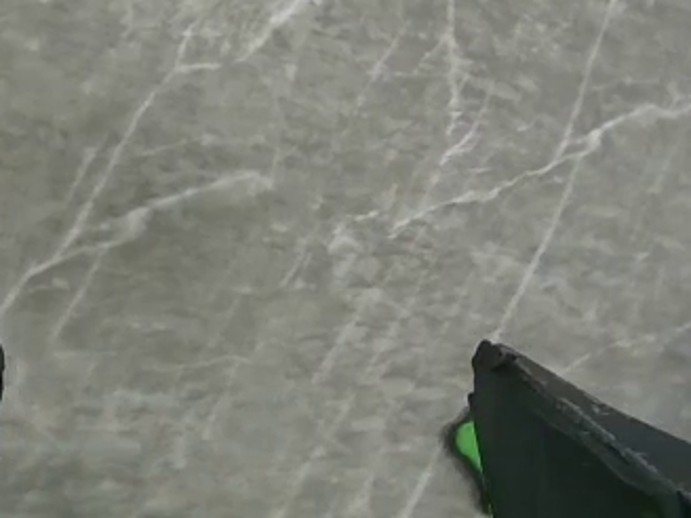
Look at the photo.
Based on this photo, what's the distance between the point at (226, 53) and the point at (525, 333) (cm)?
29.3 centimeters
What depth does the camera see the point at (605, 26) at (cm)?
68.4 centimeters
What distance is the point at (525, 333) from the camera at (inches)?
24.1 inches
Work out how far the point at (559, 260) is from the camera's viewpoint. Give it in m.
0.635 meters
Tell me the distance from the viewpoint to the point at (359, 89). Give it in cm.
54.8 centimeters
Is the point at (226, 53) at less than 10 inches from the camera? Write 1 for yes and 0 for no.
0
